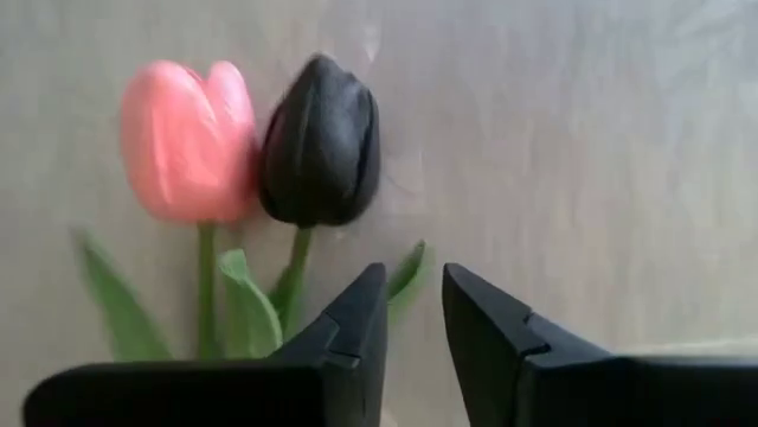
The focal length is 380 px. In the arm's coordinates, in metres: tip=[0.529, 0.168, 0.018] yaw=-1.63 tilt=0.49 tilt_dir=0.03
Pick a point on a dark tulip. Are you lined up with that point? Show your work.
Dark tulip: at (320, 155)
Where the gripper would land: (421, 276)
Error right in the image: about -0.026 m
Error up in the image: about 0.030 m
Image right, in the arm's axes = (cos(yaw), sin(yaw)) = (cos(-1.63), sin(-1.63)) = (-0.059, -0.998)
Image up, in the arm's axes = (-sin(yaw), cos(yaw)) = (0.998, -0.059)
Move = error right * image right + error up * image up = -0.026 * (-0.059, -0.998) + 0.030 * (0.998, -0.059) = (0.031, 0.024) m
Target = tip + move = (0.529, 0.168) + (0.031, 0.024) = (0.560, 0.192) m
Distance to move = sqrt(0.031^2 + 0.024^2) = 0.039 m
Lined up (within 0.02 m)? 0.039 >= 0.02, so no
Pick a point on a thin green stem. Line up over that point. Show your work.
Thin green stem: at (206, 229)
Where the gripper would land: (421, 276)
Error right in the image: about -0.065 m
Error up in the image: about 0.013 m
Image right, in the arm's axes = (cos(yaw), sin(yaw)) = (cos(-1.63), sin(-1.63)) = (-0.059, -0.998)
Image up, in the arm's axes = (-sin(yaw), cos(yaw)) = (0.998, -0.059)
Move = error right * image right + error up * image up = -0.065 * (-0.059, -0.998) + 0.013 * (0.998, -0.059) = (0.017, 0.064) m
Target = tip + move = (0.529, 0.168) + (0.017, 0.064) = (0.546, 0.232) m
Distance to move = sqrt(0.017^2 + 0.064^2) = 0.066 m
Lined up before moving (within 0.02 m)? 0.066 >= 0.02, so no
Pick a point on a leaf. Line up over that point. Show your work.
Leaf: at (254, 327)
Where the gripper would land: (421, 276)
Error right in the image: about -0.050 m
Error up in the image: about -0.016 m
Image right, in the arm's axes = (cos(yaw), sin(yaw)) = (cos(-1.63), sin(-1.63)) = (-0.059, -0.998)
Image up, in the arm's axes = (-sin(yaw), cos(yaw)) = (0.998, -0.059)
Move = error right * image right + error up * image up = -0.050 * (-0.059, -0.998) + (-0.016) * (0.998, -0.059) = (-0.013, 0.051) m
Target = tip + move = (0.529, 0.168) + (-0.013, 0.051) = (0.516, 0.219) m
Distance to move = sqrt((-0.013)^2 + 0.051^2) = 0.053 m
Lined up before moving (within 0.02 m)? 0.053 >= 0.02, so no
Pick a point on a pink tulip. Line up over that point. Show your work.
Pink tulip: at (187, 120)
Where the gripper would land: (421, 276)
Error right in the image: about -0.062 m
Error up in the image: about 0.040 m
Image right, in the arm's axes = (cos(yaw), sin(yaw)) = (cos(-1.63), sin(-1.63)) = (-0.059, -0.998)
Image up, in the arm's axes = (-sin(yaw), cos(yaw)) = (0.998, -0.059)
Move = error right * image right + error up * image up = -0.062 * (-0.059, -0.998) + 0.040 * (0.998, -0.059) = (0.044, 0.060) m
Target = tip + move = (0.529, 0.168) + (0.044, 0.060) = (0.573, 0.228) m
Distance to move = sqrt(0.044^2 + 0.060^2) = 0.074 m
Lined up before moving (within 0.02 m)? 0.074 >= 0.02, so no
